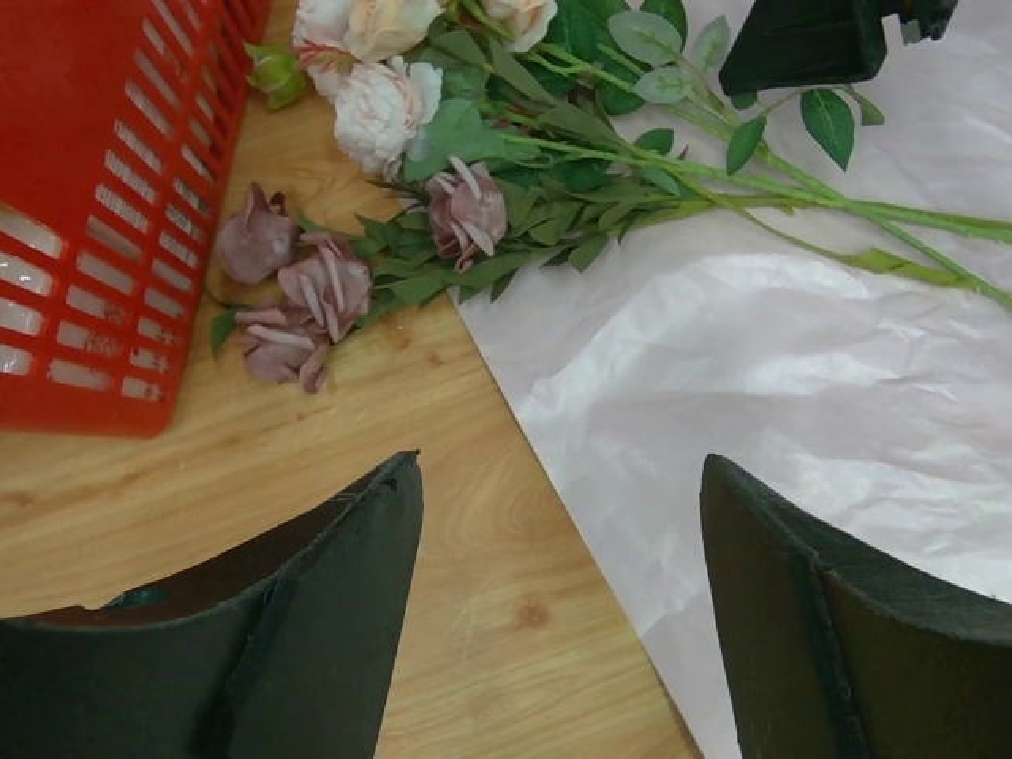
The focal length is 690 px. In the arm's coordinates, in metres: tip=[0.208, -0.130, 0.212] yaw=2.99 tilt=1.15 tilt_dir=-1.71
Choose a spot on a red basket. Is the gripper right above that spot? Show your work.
Red basket: at (62, 101)
Going straight down, the gripper lands at: (568, 521)
Gap right in the image ≈ -0.181 m
Gap up in the image ≈ 0.137 m
Image right, in the arm's axes = (cos(yaw), sin(yaw)) = (cos(2.99), sin(2.99)) = (-0.989, 0.151)
Image up, in the arm's axes = (-sin(yaw), cos(yaw)) = (-0.151, -0.989)
Move = gap right · image right + gap up · image up = -0.181 · (-0.989, 0.151) + 0.137 · (-0.151, -0.989) = (0.158, -0.163) m
Target = tip + move = (0.208, -0.130) + (0.158, -0.163) = (0.366, -0.293) m
Length of the move = √(0.158² + (-0.163)²) = 0.227 m
Lined up (within 0.02 m)? 0.227 ≥ 0.02, so no
